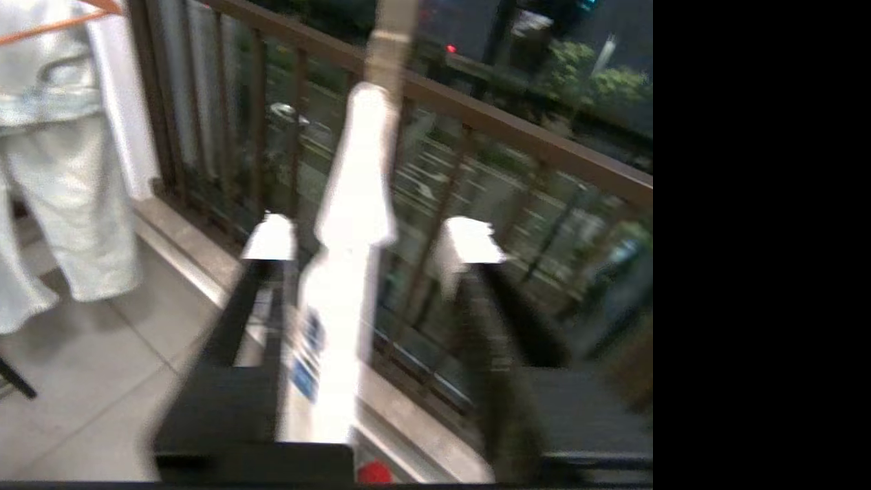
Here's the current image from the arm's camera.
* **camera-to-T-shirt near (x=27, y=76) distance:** 71.7 centimetres
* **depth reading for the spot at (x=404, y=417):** 109.3 centimetres
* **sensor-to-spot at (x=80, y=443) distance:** 130.7 centimetres
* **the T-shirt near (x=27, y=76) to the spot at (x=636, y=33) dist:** 86.9 centimetres
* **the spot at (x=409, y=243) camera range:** 93.9 centimetres
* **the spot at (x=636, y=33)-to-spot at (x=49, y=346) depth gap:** 99.8 centimetres
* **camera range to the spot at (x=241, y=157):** 120.4 centimetres
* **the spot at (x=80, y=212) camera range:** 91.0 centimetres
